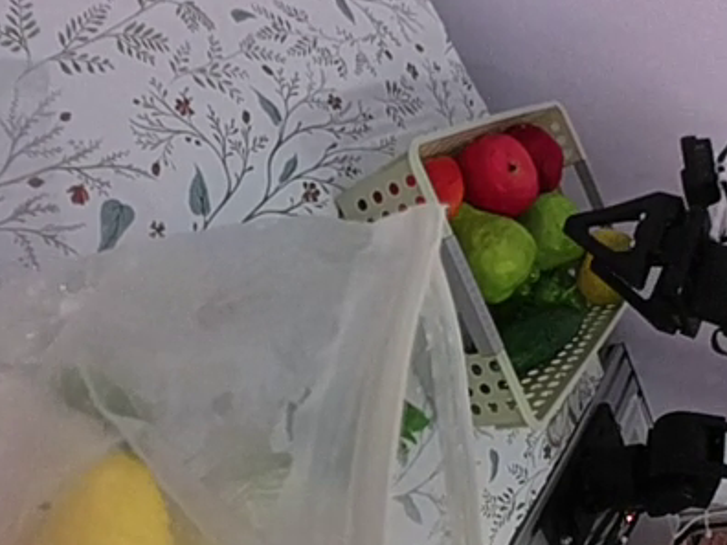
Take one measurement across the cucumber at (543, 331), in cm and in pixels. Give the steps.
True span ≈ 4.1 cm
Edges: (533, 310), (555, 355)
Apparent span = √((555 − 533)² + (355 − 310)²) = 50 px
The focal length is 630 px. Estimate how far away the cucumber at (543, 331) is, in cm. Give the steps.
Distance = focal length × true span / apparent span = 630 × 4.1 / 50 = 51.7 cm
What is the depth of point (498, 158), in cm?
49.0
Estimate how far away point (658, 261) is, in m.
0.381
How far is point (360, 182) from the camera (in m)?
0.416
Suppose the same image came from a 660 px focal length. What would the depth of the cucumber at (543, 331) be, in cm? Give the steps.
Distance = focal length × true span / apparent span = 660 × 4.1 / 50 = 54.1 cm
